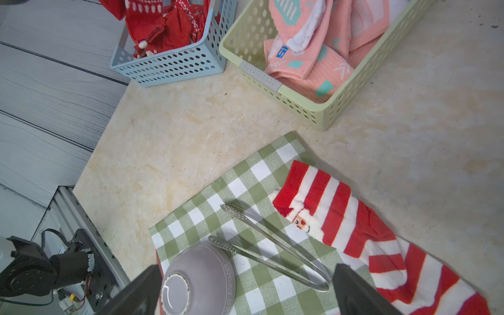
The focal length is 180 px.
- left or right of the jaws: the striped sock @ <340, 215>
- right
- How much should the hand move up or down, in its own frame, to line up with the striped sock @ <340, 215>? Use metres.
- down by 0.057 metres
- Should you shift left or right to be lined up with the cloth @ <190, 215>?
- left
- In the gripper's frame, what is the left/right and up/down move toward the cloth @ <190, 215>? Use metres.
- left by 0.106 metres, then down by 0.126 metres
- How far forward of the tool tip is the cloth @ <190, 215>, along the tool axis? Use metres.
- roughly 0.185 metres
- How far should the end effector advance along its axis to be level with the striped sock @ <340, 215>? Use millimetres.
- roughly 107 millimetres
